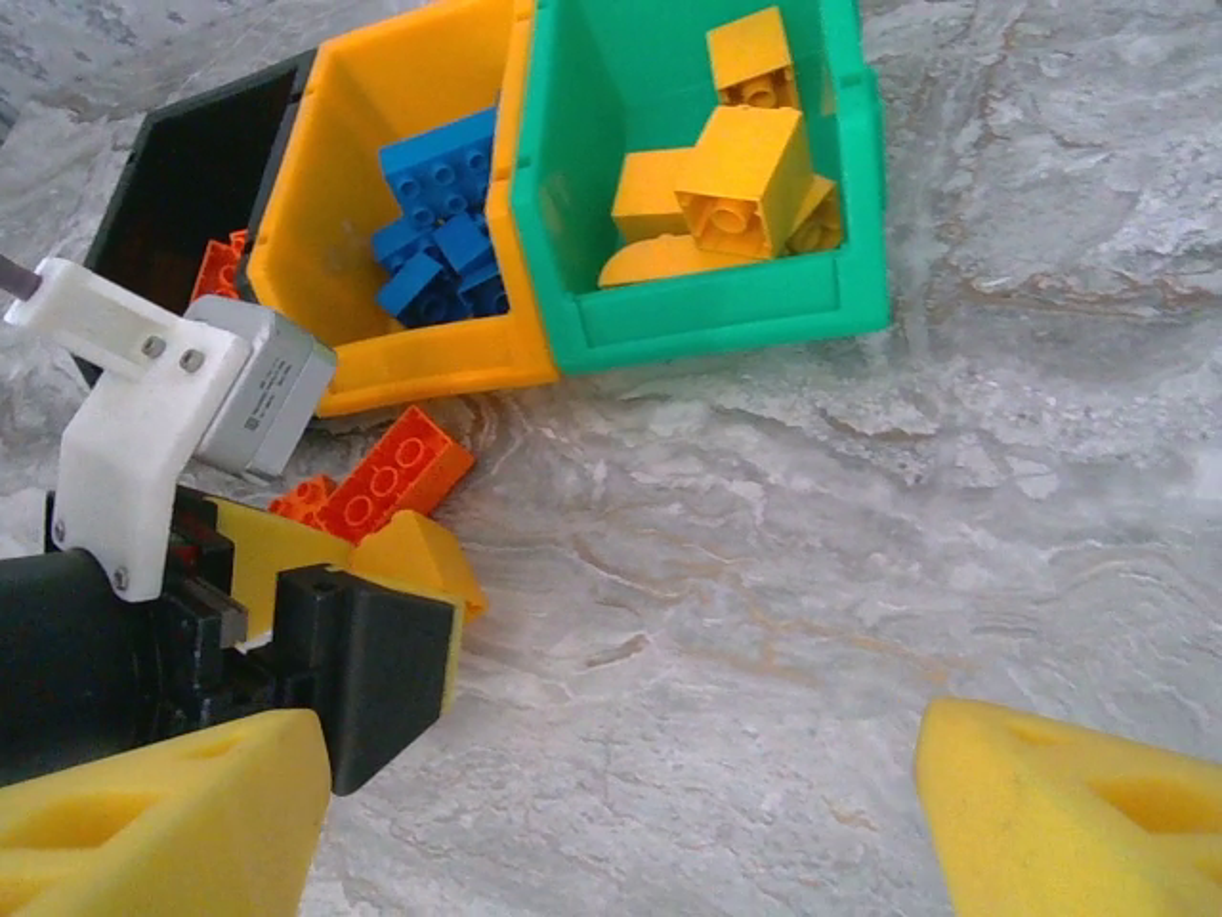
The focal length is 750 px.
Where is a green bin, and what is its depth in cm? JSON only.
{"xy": [621, 75], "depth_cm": 35.4}
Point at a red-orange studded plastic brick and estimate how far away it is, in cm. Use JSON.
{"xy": [413, 467], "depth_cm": 30.7}
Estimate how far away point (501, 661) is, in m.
0.280
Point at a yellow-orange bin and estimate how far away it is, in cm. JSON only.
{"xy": [417, 71], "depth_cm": 35.9}
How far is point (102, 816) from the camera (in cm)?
7.2
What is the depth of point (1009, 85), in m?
0.298
